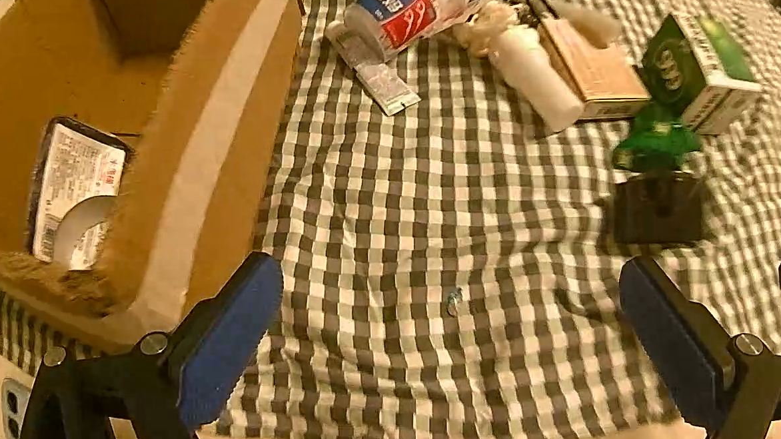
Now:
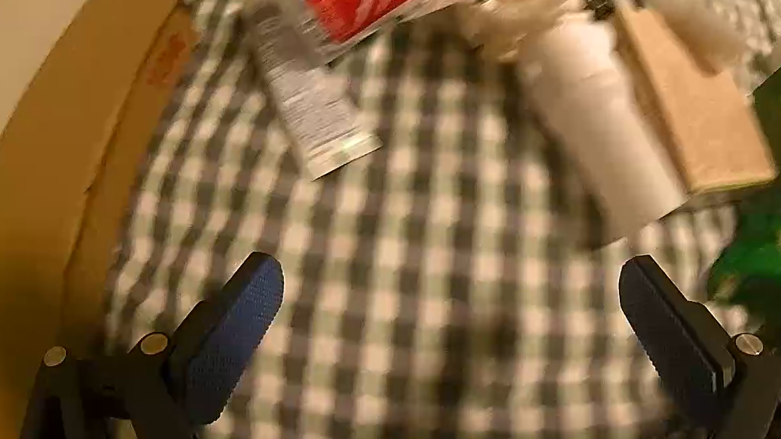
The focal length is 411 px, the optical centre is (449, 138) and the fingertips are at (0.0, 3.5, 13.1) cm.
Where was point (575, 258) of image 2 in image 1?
[530, 142]
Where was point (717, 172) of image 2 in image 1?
[601, 93]
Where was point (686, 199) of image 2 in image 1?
[585, 109]
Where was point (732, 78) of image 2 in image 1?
[623, 51]
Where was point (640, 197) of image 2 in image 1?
[557, 106]
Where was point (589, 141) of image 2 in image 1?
[530, 87]
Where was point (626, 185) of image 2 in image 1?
[553, 106]
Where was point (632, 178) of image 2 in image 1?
[552, 97]
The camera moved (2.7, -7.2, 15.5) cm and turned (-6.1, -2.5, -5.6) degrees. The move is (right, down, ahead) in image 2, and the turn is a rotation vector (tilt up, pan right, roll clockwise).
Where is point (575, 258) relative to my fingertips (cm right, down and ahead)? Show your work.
Same point in image 1: (530, 142)
Lens distortion: small
Without the rotation = (530, 142) rotated by (6.1, 2.5, 5.6) degrees = (550, 107)
Disparity in y = 107 - 258 = -151 px
Pixels from centre = 107 - 138 = -31 px
Depth = (focal length * move down - pixels from centre * move ahead) / disparity = (411 * (-7.2) - (-31) * 15.5) / (-151) = (-2959.2 - (-480.5)) / (-151) = -2478.7 / (-151) = 16.4 cm
Right of the camera ≈ 5.4 cm
Down from the camera ≈ 5.1 cm
From the fingertips = (right, down, depth) - fingertips = (5.4, 5.1, 16.4) - (0.0, 3.5, 13.1) = (5.4, 1.6, 3.3) cm
Between the fingers? no
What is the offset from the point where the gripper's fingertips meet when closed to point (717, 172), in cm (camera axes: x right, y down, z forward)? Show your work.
Same point in image 1: (601, 93)
Lens distortion: too large to triangulate
Estimated depth ≈ 15.0 cm
Right of the camera ≈ 11.6 cm
Down from the camera ≈ 1.4 cm
From the fingertips = (right, down, depth) - fingertips = (11.6, 1.4, 15.0) - (0.0, 3.5, 13.1) = (11.6, -2.1, 1.9) cm
Between the fingers? no
